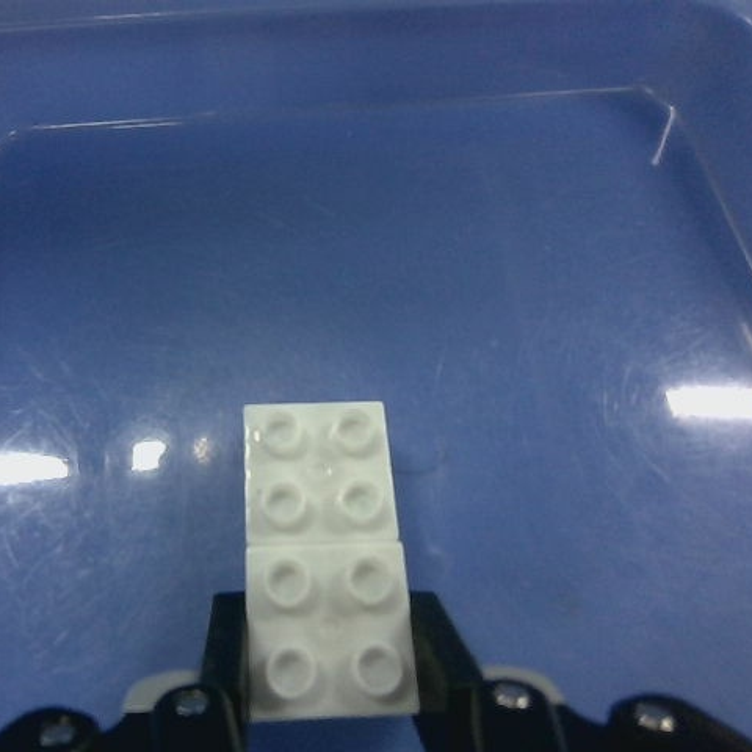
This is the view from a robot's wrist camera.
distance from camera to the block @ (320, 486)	6.2 inches
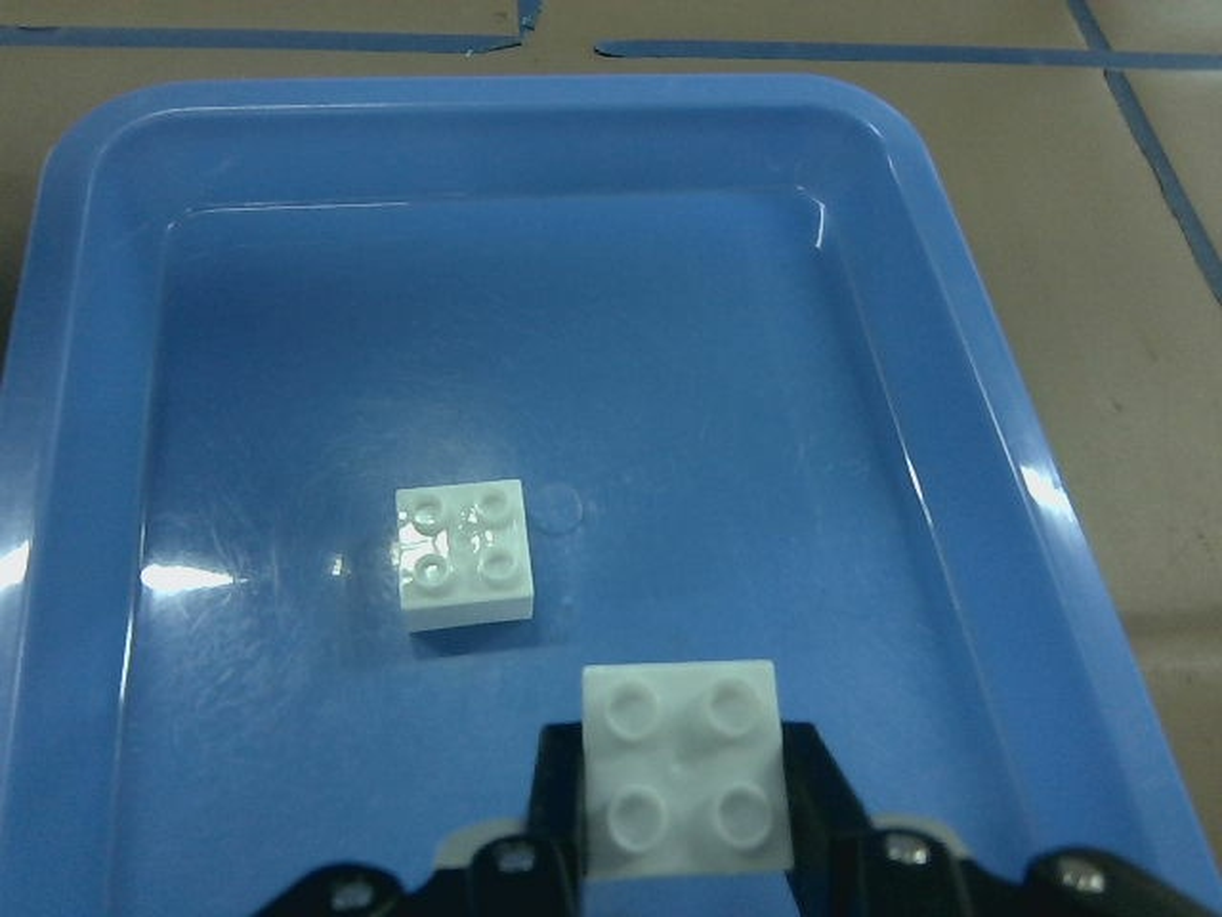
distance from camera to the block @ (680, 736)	5.7 inches
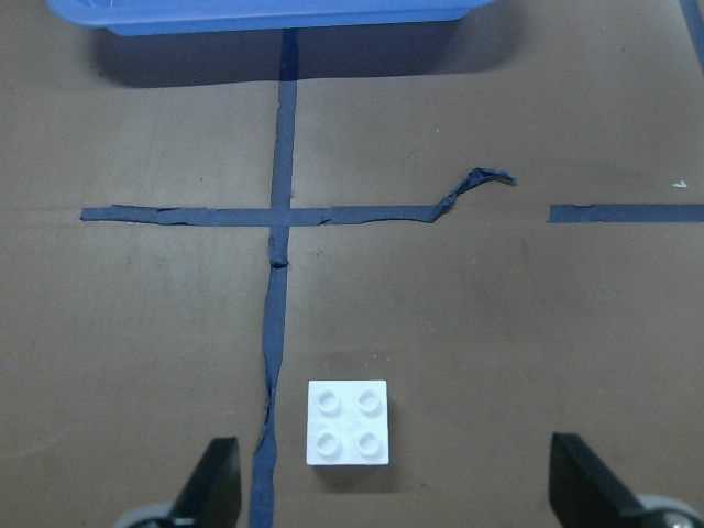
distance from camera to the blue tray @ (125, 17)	10.6 inches
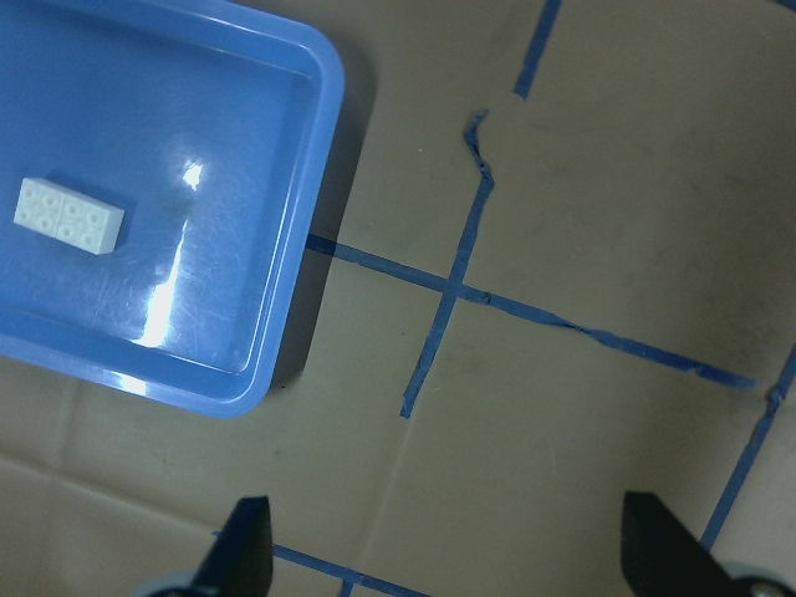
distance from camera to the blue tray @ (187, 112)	15.6 inches
